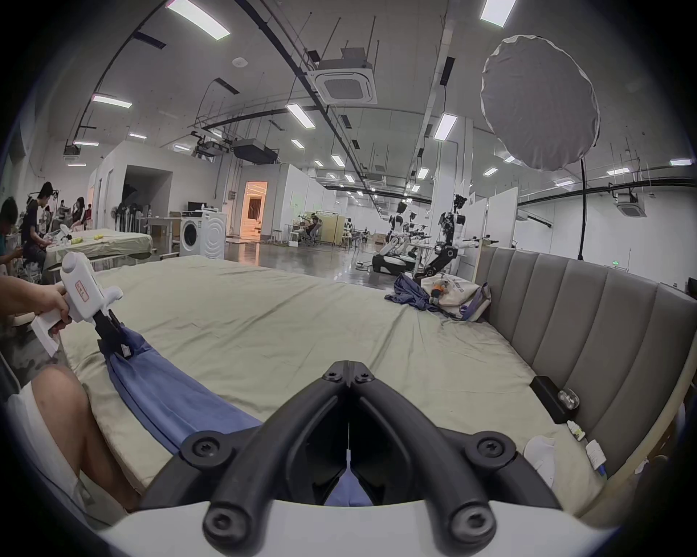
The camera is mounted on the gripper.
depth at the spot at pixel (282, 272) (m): 1.2
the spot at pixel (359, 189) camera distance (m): 7.7
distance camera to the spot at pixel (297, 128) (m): 6.1
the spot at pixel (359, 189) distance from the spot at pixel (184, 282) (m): 7.9
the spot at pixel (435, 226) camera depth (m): 5.7
